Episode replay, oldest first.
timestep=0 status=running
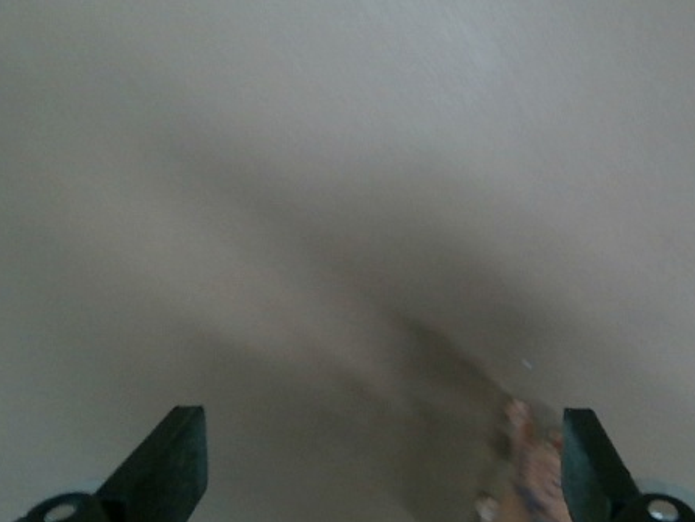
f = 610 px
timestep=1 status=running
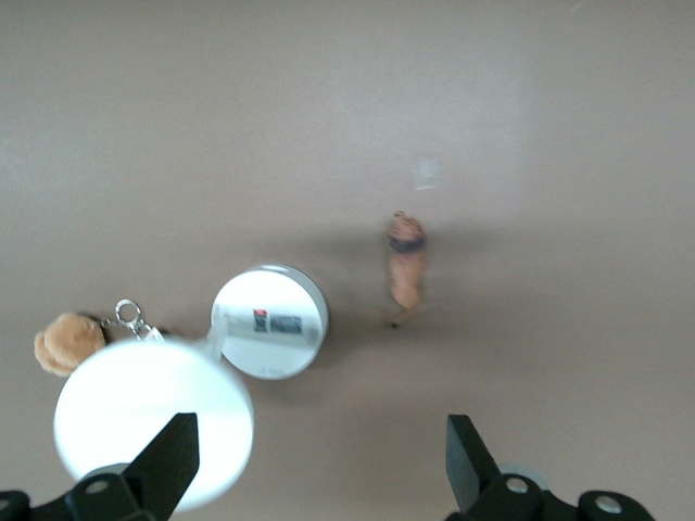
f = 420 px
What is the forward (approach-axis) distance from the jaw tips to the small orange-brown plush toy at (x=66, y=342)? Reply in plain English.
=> The along-axis distance from the fingertips to the small orange-brown plush toy at (x=66, y=342) works out to 289 mm.
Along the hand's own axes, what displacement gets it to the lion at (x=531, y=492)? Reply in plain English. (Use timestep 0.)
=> The displacement from the fingertips to the lion at (x=531, y=492) in the end-effector frame is 54 mm right, 67 mm down and 76 mm forward.
